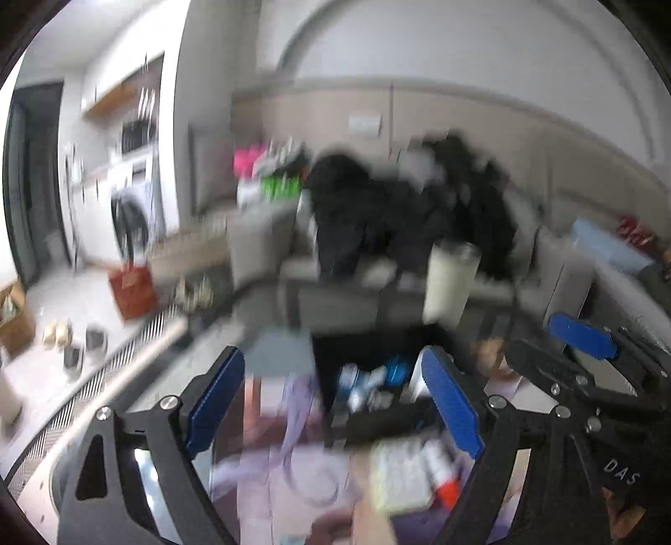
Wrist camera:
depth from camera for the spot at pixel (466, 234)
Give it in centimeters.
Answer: 80.1 centimeters.
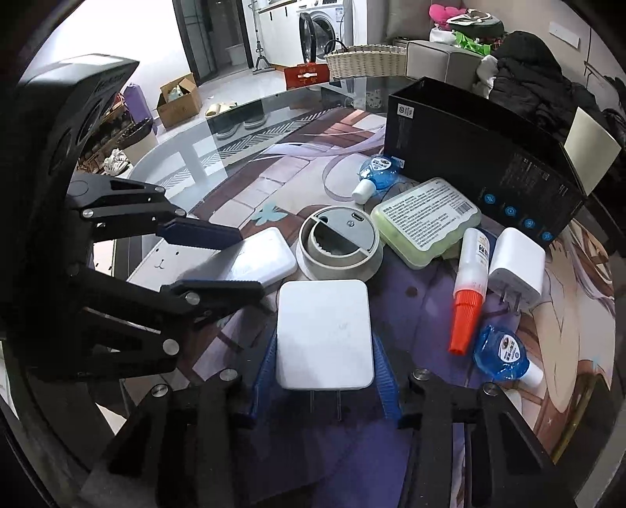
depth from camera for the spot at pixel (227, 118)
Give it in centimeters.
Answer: 32.3 centimeters.
